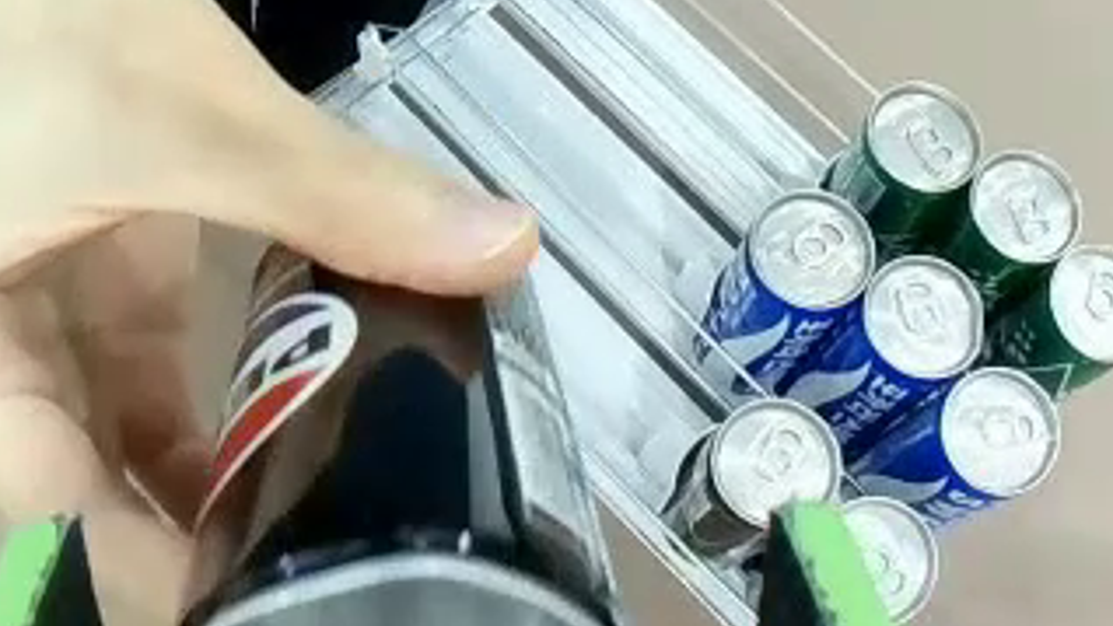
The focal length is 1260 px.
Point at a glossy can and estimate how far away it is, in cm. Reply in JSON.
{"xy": [796, 274], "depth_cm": 48.2}
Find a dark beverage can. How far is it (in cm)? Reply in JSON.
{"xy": [771, 456], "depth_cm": 46.3}
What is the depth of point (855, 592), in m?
0.121
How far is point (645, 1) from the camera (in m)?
0.693
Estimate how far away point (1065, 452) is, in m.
0.582
